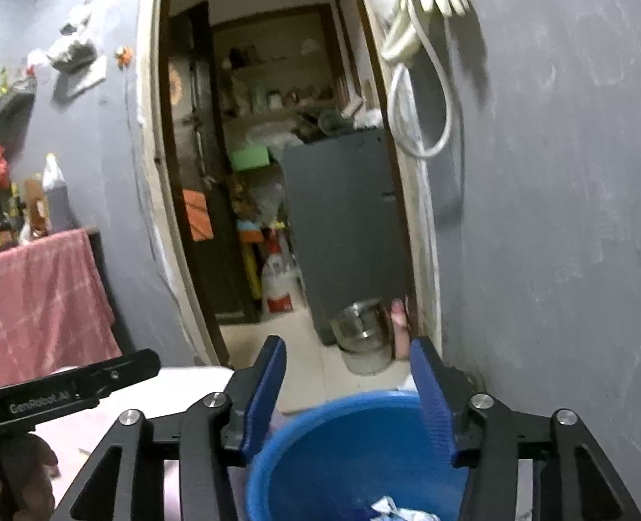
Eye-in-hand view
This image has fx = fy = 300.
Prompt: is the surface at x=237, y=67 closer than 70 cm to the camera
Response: no

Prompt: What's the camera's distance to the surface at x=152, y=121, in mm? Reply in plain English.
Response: The surface at x=152, y=121 appears at a camera distance of 681 mm.

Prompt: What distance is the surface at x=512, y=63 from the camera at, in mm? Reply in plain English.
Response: The surface at x=512, y=63 lies at roughly 383 mm from the camera.

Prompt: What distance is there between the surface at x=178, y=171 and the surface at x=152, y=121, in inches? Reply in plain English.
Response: The segment joining the surface at x=178, y=171 and the surface at x=152, y=121 has a length of 7.5 in.

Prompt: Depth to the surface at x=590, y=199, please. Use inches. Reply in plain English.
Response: The camera is separated from the surface at x=590, y=199 by 12.1 in.

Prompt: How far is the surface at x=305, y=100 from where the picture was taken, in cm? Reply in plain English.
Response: From the viewpoint of this photo, the surface at x=305, y=100 is 184.7 cm away.

